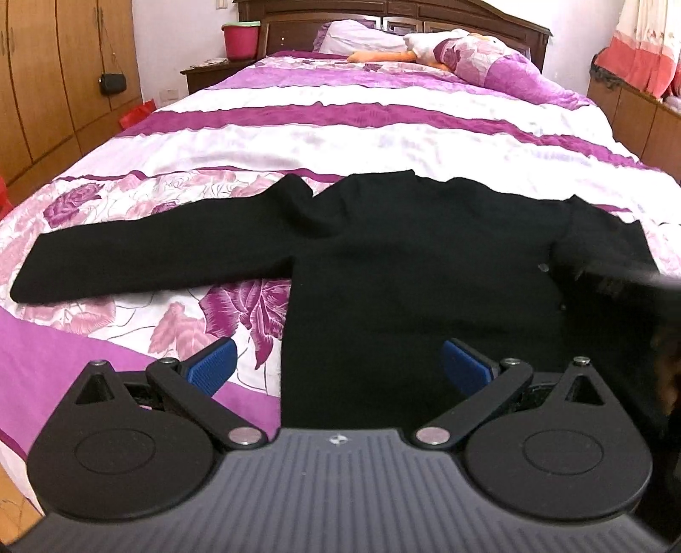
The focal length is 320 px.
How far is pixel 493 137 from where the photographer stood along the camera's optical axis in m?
0.491

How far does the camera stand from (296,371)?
0.600ft

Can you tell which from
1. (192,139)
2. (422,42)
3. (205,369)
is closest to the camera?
(205,369)

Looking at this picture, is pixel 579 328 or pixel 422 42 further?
pixel 422 42

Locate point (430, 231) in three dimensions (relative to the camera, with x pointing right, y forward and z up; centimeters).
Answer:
(8.5, 29.1, 3.4)

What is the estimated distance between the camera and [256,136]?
474 mm

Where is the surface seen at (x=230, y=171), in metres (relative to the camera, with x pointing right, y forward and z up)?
(-0.144, 0.387, 0.126)

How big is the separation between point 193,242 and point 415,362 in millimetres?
209

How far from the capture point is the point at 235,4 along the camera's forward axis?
4.991 ft

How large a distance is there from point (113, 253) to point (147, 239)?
3.9 centimetres

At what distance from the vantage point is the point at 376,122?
1.799 feet

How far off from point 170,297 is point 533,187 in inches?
18.35

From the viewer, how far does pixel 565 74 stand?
1604mm

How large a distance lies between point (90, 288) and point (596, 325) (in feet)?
1.439

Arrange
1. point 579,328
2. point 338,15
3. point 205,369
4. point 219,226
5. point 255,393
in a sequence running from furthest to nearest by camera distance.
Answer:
point 338,15
point 219,226
point 579,328
point 255,393
point 205,369

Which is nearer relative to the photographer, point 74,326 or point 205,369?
point 205,369

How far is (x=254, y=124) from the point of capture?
56.0cm

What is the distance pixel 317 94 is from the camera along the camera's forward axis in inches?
29.38

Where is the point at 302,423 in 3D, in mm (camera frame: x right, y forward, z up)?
(-21, 162, -86)

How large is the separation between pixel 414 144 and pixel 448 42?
1.033 m

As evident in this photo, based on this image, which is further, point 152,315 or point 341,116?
point 341,116

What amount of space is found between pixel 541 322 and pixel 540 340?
18 millimetres

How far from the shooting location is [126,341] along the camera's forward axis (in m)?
0.198
